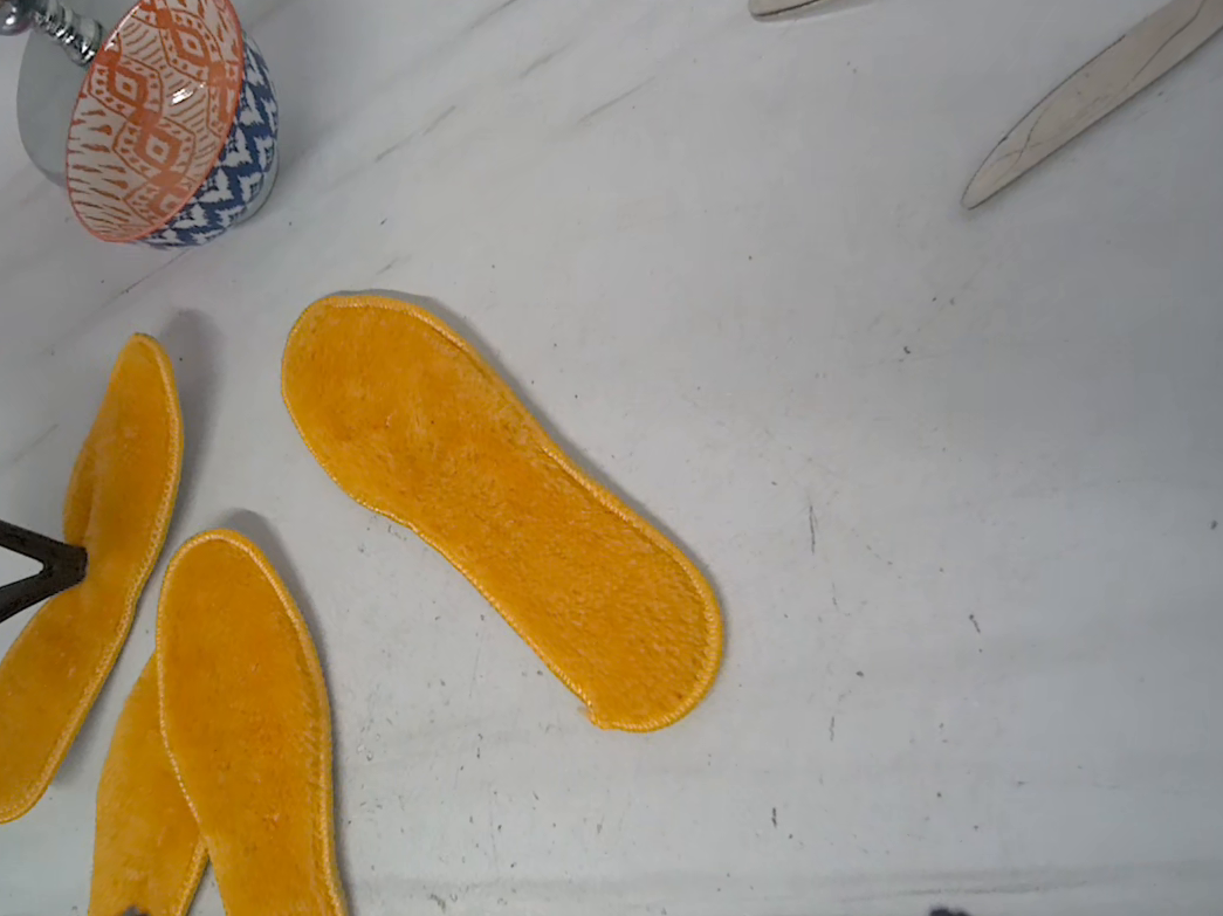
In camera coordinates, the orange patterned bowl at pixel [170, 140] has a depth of 40.3 cm.
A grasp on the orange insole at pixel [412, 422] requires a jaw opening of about 5.9 cm.
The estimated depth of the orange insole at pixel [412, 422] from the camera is 32.5 cm.
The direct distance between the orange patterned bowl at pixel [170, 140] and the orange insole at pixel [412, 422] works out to 21.3 cm.
